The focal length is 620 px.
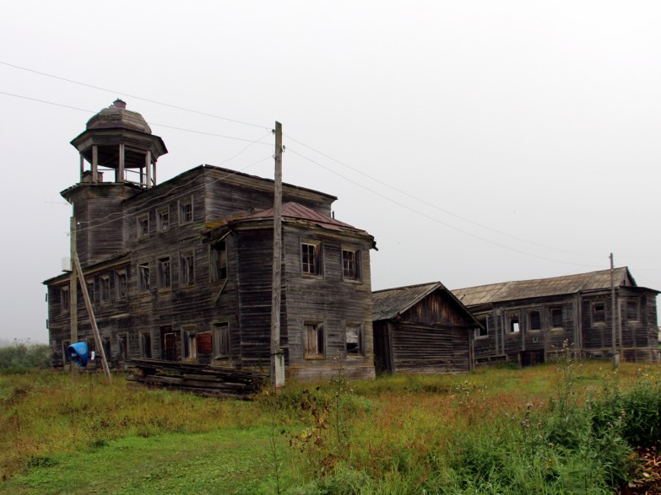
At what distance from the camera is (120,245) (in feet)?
123

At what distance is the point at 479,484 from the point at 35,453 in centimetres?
817

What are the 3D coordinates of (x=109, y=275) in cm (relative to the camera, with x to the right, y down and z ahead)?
(-1293, 163, 3614)

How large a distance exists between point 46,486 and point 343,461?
4.77m

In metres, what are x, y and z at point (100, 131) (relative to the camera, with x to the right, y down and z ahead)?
(-13.62, -6.91, 36.67)

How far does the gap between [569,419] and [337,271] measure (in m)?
19.6

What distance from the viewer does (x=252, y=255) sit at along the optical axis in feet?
85.2

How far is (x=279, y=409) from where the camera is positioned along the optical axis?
16473 millimetres

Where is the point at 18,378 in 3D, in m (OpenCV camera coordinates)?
(-15.21, 6.37, 30.11)

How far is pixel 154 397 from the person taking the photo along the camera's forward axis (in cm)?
1855

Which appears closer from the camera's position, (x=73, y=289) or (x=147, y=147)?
(x=73, y=289)

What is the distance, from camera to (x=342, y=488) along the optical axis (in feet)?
23.7

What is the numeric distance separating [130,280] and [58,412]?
60.0 feet

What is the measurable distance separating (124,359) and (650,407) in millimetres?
30978

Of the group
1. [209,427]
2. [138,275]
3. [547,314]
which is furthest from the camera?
[547,314]

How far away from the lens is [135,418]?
47.6 ft

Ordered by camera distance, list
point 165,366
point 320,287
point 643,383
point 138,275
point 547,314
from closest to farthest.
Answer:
point 643,383 → point 165,366 → point 320,287 → point 138,275 → point 547,314

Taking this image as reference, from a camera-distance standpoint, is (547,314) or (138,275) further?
(547,314)

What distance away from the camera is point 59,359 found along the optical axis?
4172 cm

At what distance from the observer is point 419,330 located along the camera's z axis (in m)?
32.2

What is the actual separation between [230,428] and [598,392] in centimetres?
811

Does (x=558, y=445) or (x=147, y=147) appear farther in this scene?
(x=147, y=147)

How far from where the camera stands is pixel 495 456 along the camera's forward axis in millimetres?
7899
